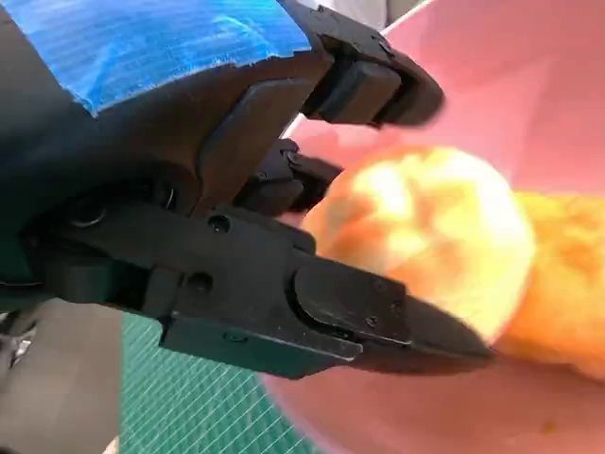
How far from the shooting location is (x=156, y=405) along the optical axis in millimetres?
310

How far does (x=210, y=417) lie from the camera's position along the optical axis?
0.263 m

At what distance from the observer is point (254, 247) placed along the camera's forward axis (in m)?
0.073

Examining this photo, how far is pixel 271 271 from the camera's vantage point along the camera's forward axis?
0.240 feet

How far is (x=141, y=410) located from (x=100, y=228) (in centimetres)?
32.0

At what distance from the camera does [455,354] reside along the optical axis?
0.307ft

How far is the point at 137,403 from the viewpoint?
1.074 feet

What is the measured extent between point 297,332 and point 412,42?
0.549ft

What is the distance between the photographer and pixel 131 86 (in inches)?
2.10

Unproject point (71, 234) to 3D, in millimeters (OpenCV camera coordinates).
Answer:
(-37, 1, 58)

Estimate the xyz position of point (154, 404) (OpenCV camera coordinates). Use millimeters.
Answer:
(-124, 148, 312)

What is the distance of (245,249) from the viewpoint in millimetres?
72

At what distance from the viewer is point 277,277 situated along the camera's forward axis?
73mm

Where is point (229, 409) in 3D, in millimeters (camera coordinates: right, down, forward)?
(-50, 124, 255)
